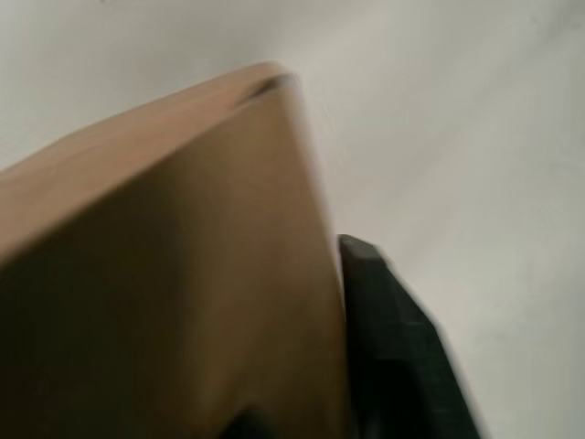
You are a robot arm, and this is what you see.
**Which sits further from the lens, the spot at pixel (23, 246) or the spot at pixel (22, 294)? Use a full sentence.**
Ranking the spot at pixel (22, 294) and the spot at pixel (23, 246) by depth, the farther comes out as the spot at pixel (23, 246).

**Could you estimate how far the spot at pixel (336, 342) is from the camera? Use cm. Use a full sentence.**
The spot at pixel (336, 342) appears at a camera distance of 6.5 centimeters.

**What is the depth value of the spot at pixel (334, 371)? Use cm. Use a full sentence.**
The photo places the spot at pixel (334, 371) at a depth of 6.3 centimeters.

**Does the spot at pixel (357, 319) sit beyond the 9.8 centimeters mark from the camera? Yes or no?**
no

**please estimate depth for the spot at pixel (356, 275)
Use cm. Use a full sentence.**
The spot at pixel (356, 275) is at a depth of 7.3 centimeters.

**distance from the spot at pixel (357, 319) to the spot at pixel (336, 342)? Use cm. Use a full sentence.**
Going straight from the spot at pixel (357, 319) to the spot at pixel (336, 342) covers 0.6 centimeters.

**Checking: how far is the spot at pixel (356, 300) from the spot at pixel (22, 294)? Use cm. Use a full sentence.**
Between the spot at pixel (356, 300) and the spot at pixel (22, 294), the distance is 5.8 centimeters.

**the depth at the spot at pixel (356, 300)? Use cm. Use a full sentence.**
From the lens, the spot at pixel (356, 300) is about 6.8 centimeters away.

